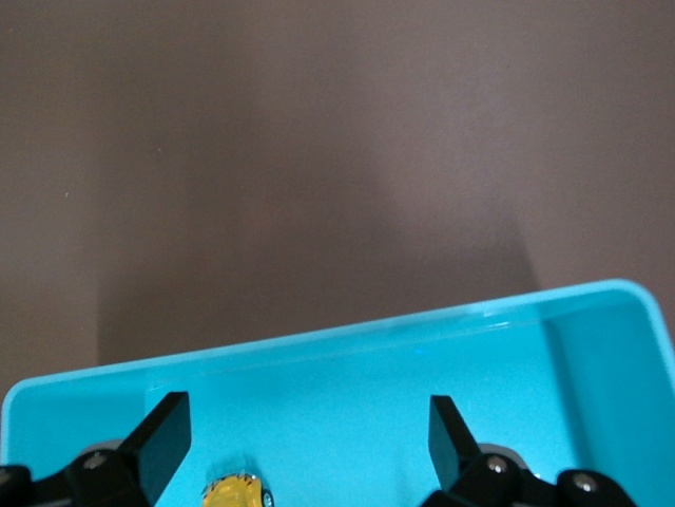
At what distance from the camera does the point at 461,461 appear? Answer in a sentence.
The distance between the lens and the point at 461,461 is 11.2 centimetres.

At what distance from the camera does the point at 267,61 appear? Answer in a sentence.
The distance between the lens and the point at 267,61 is 34.7 centimetres.

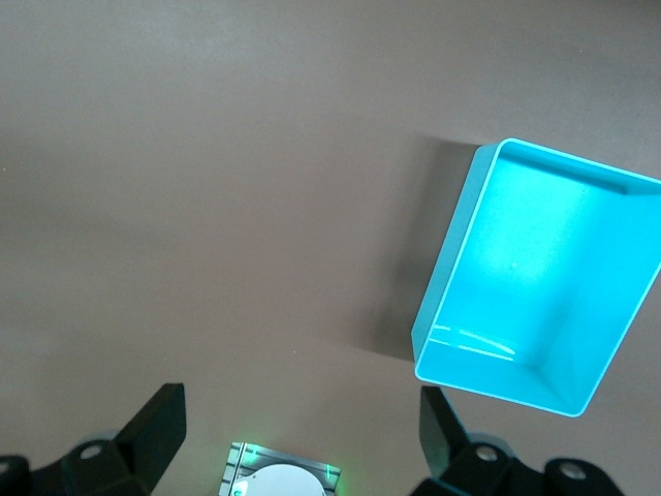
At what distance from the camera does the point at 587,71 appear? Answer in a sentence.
The distance between the lens and the point at 587,71 is 51.4 centimetres.

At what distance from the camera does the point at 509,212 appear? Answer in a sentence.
The distance between the lens and the point at 509,212 is 56.5 centimetres.

